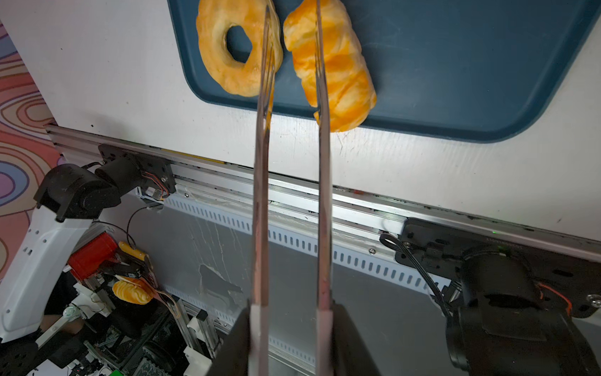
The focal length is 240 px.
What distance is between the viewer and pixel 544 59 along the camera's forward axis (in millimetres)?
196

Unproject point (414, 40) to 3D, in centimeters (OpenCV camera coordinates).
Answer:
(10.2, -12.4, 21.8)

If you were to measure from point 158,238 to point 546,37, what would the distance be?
728 mm

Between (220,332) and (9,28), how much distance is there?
85.3cm

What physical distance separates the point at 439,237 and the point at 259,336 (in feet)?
0.972

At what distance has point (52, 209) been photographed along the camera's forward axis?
360 mm

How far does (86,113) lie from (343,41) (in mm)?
546

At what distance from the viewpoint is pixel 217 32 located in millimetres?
253

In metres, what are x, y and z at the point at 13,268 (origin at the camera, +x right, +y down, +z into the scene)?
(-0.446, 0.116, 0.350)

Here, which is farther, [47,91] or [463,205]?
[47,91]

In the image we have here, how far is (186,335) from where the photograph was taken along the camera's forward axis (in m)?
0.833

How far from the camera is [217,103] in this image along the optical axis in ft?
1.048

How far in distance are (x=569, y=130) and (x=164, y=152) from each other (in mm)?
530

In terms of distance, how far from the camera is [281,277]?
479mm

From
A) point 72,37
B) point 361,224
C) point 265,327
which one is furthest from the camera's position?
point 72,37

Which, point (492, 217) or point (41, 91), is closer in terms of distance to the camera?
point (492, 217)

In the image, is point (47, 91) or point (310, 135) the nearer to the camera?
point (310, 135)

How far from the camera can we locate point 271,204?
0.392 meters

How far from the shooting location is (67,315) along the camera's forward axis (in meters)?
0.971

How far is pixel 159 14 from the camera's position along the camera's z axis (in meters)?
0.300

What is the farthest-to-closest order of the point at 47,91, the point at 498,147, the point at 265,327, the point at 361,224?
the point at 47,91 > the point at 361,224 > the point at 498,147 > the point at 265,327

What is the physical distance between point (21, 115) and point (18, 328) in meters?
0.443

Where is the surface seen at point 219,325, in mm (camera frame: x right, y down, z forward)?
(-255, 399, 740)
